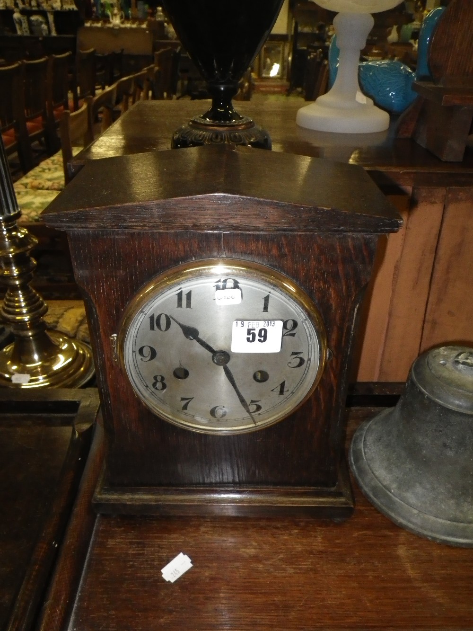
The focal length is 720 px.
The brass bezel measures 6.2 in across.
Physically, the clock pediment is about 9.6 in in length.
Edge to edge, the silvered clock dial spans 6.8 in.
